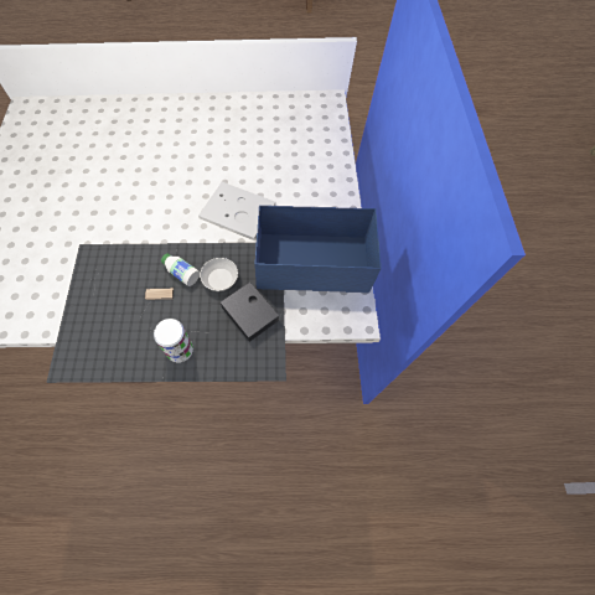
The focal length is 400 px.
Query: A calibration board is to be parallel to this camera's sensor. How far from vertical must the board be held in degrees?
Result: 64°
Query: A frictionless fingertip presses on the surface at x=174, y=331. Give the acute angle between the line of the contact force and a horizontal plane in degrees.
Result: 89°
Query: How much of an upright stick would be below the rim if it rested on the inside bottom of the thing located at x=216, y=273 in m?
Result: 0.029 m
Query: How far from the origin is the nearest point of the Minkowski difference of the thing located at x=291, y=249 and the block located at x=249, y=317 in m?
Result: 0.010 m
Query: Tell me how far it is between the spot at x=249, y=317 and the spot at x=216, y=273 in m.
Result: 0.173 m
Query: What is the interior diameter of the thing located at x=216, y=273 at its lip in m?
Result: 0.095 m
